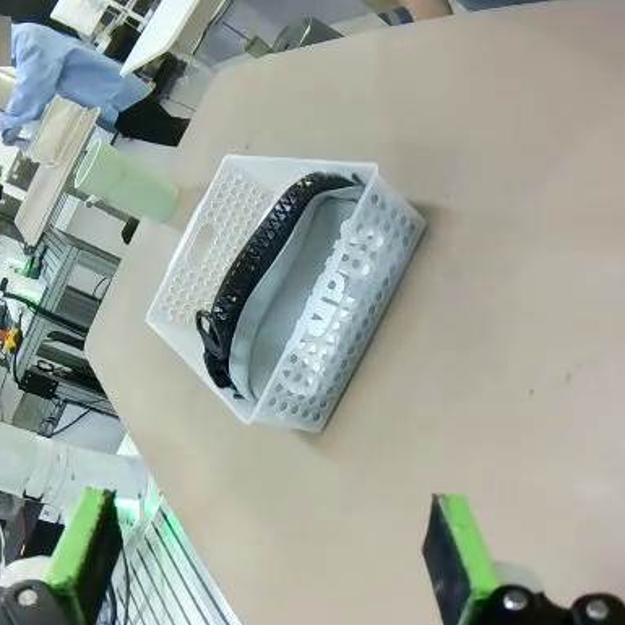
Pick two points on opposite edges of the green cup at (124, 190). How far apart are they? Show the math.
Actual span ≈ 8.1 cm
Edges: (115, 208), (140, 164)
Span in the image = sqrt((140 - 115)^2 + (208 - 164)^2) = 51 px
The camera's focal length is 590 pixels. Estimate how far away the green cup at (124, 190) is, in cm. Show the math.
Depth = focal length * actual span / span in the image = 590 * 8.1 / 51 = 93.7 cm
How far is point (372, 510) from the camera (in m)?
0.390
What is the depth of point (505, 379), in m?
0.341
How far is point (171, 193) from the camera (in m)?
0.958
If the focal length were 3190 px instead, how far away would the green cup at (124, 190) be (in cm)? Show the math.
Depth = focal length * actual span / span in the image = 3190 * 8.1 / 51 = 506.6 cm
